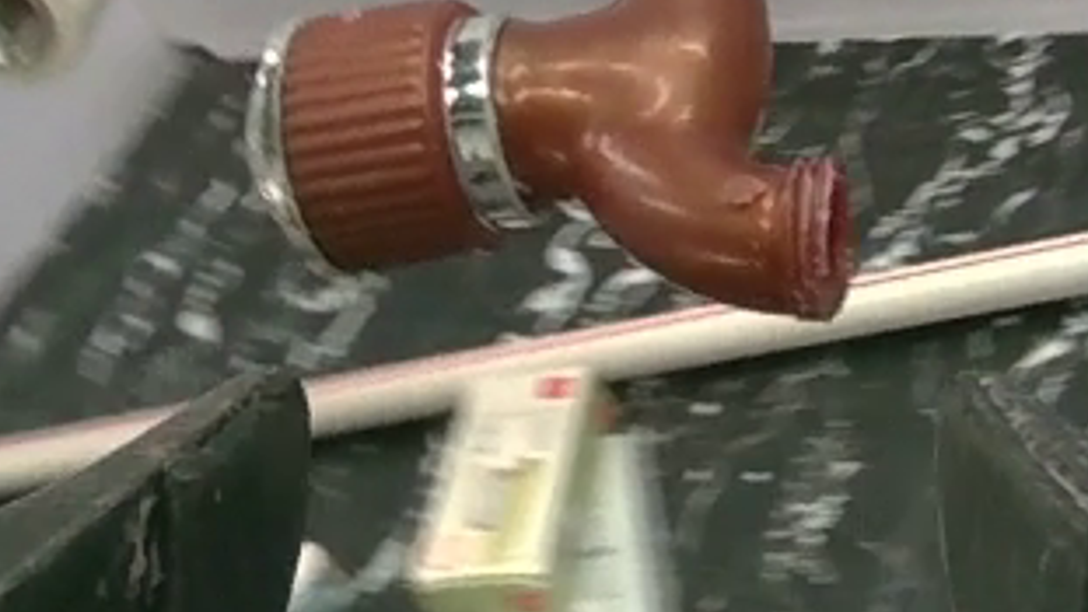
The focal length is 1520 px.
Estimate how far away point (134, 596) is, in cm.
10.5
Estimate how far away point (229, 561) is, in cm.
12.7
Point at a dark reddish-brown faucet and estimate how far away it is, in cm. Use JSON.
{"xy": [439, 117], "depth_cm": 19.5}
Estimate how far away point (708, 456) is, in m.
0.64
